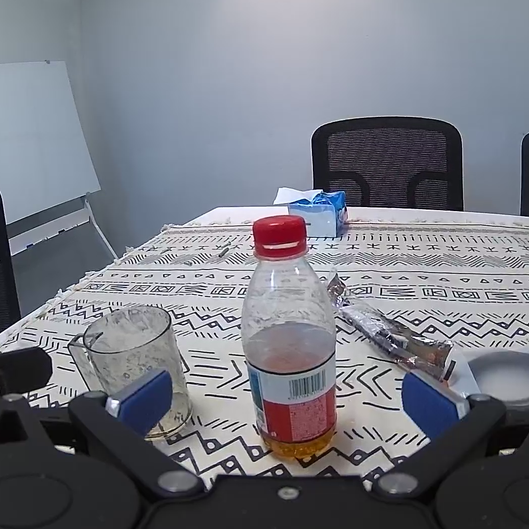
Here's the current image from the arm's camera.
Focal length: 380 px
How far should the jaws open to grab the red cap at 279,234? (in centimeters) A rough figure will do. 3 cm
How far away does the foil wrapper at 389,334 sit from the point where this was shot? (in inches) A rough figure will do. 15 in
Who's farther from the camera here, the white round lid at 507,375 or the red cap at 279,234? the white round lid
